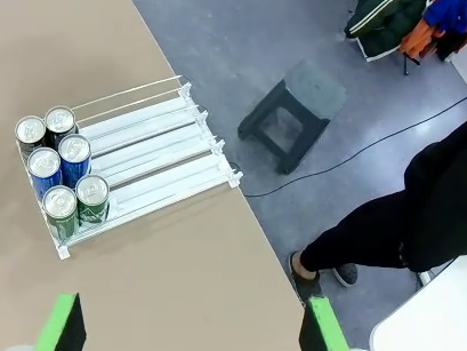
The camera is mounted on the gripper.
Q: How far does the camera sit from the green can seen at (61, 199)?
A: ~60.0 centimeters
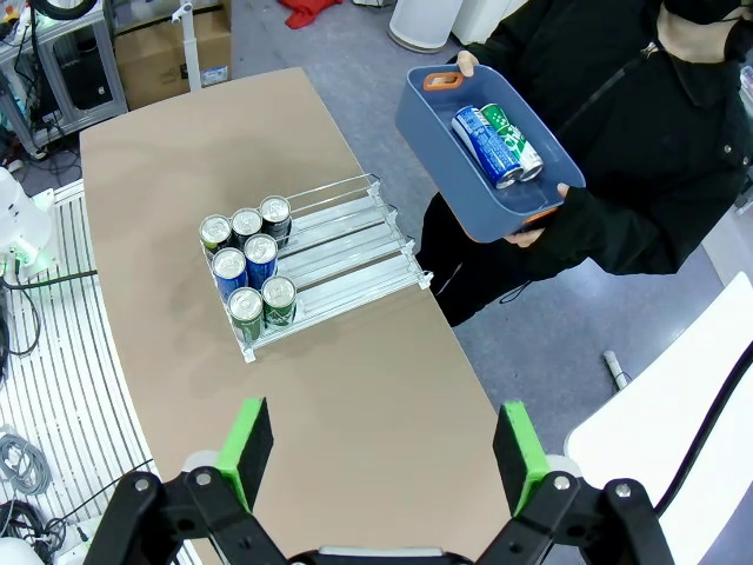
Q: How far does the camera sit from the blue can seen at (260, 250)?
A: ~63.4 centimeters
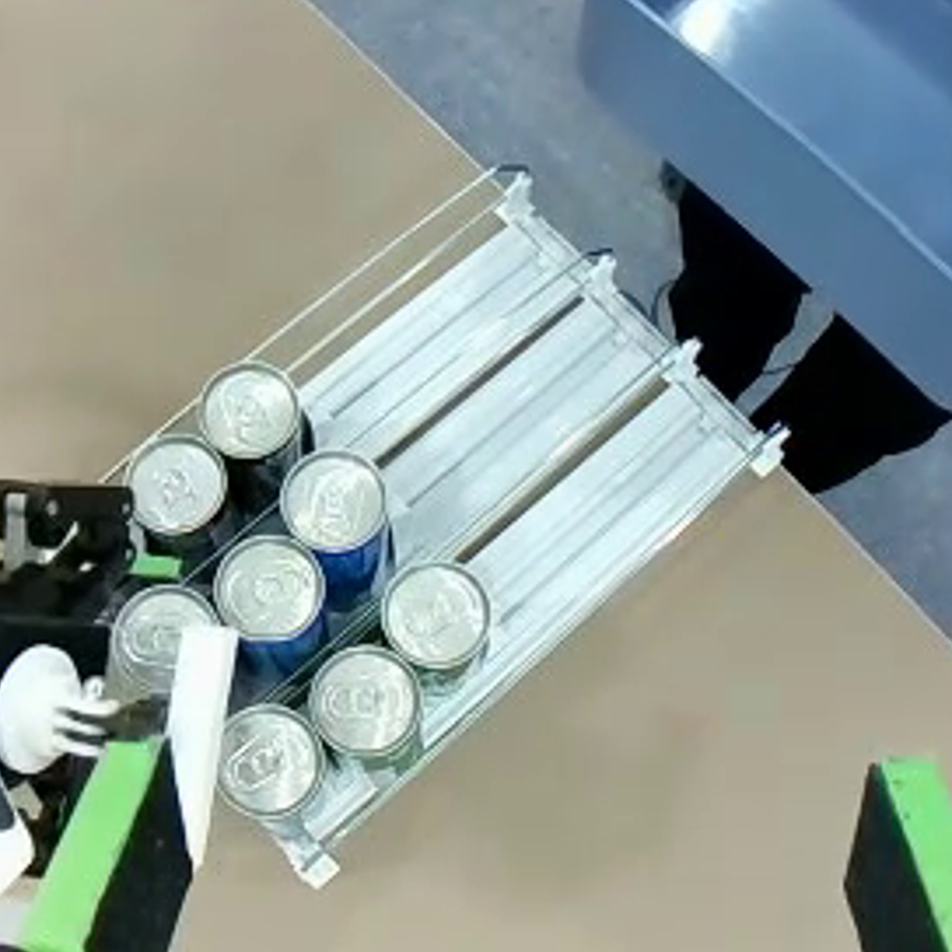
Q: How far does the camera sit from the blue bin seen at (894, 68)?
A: ~59.8 centimeters
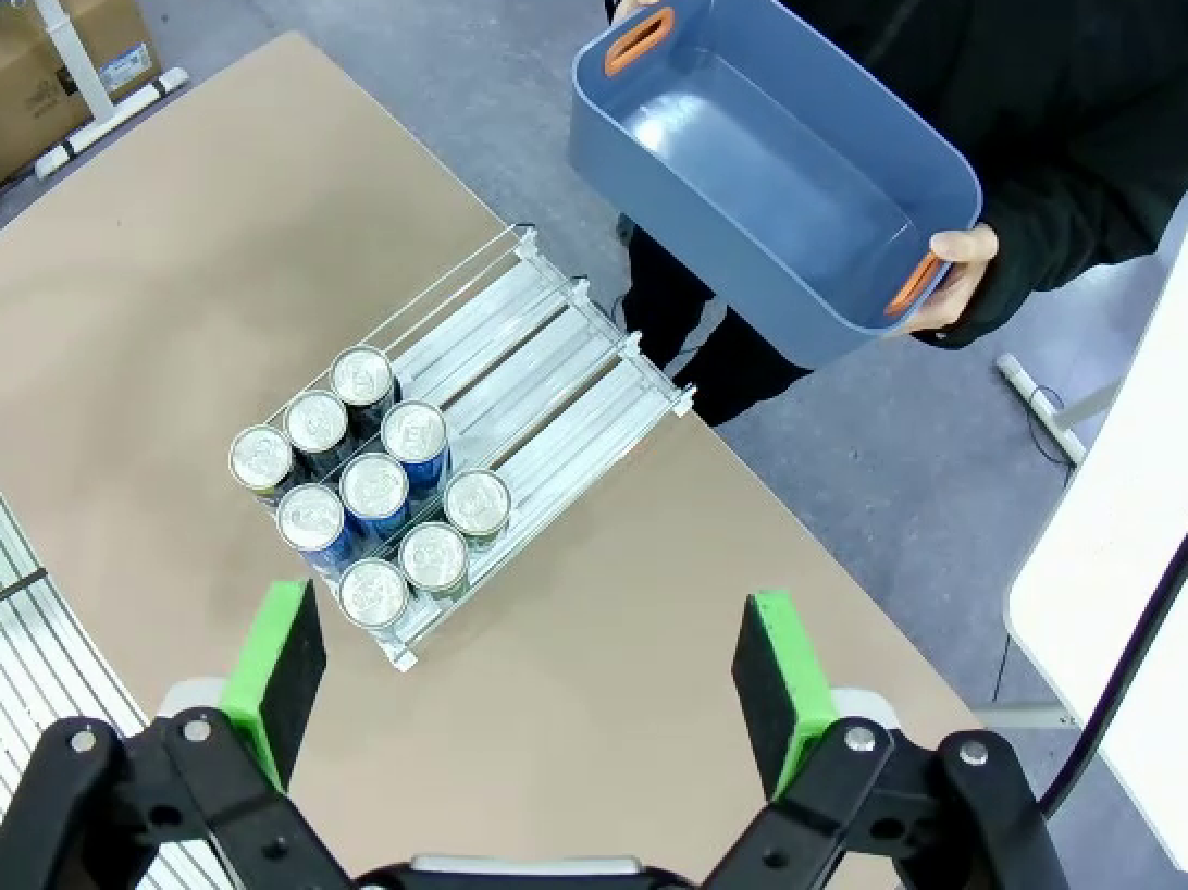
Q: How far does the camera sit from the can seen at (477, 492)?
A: ~58.4 centimeters
